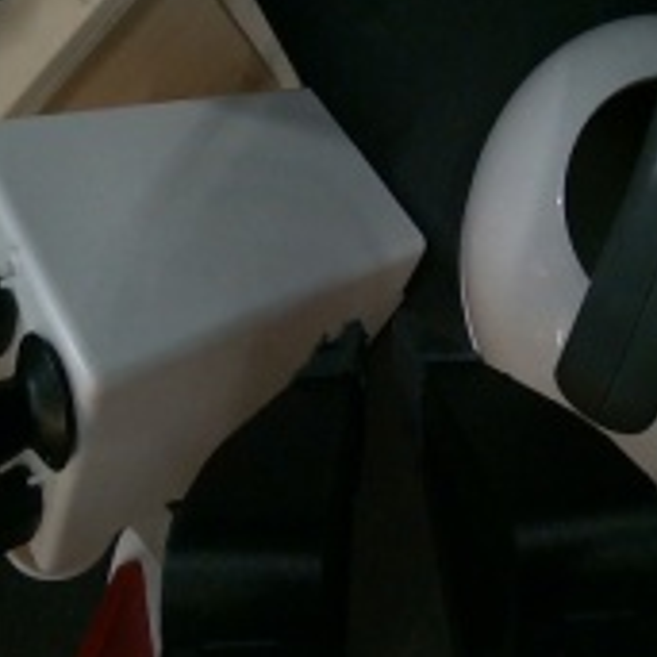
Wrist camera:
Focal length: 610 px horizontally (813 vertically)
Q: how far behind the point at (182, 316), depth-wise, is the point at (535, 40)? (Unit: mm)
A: The additional distance from the camera to the point at (535, 40), beyond the point at (182, 316), is 88 mm.
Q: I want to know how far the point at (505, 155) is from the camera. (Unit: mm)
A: Seen from the camera, the point at (505, 155) lies at a depth of 203 mm.
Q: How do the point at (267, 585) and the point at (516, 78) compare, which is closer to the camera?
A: Out of the point at (267, 585) and the point at (516, 78), closest to the camera is the point at (267, 585).
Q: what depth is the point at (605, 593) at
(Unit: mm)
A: The point at (605, 593) lies at roughly 71 mm from the camera.
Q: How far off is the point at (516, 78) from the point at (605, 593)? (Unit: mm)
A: The point at (605, 593) and the point at (516, 78) sit about 208 mm from each other.
